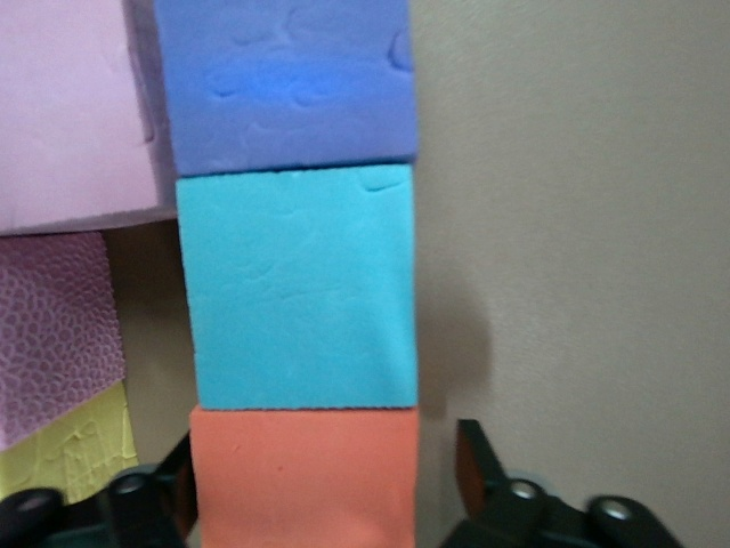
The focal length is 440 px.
Operator question: is the orange block at <288, 478> to the gripper's left in this view? Format: JSON
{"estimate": true}
Is the pink block at <62, 356> located on the left relative to the gripper in this image? Format: JSON
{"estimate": true}
Where's the yellow block at <76, 453> relative to the claw, left or right? Format: JSON
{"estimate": "left"}
How far left/right, up/down and in/out from the fingertips is the light blue block at <298, 257> in mm? Format: JSON Positive means right and up and forward.
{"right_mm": -7, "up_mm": 72, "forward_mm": -49}
The yellow block at <76, 453> — depth in mm? Format: JSON
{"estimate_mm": 151}
For alignment with the pink block at <62, 356>, how much vertical motion in the tool frame does the gripper need in mm? Format: JSON Use signs: + is up.
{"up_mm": 38}
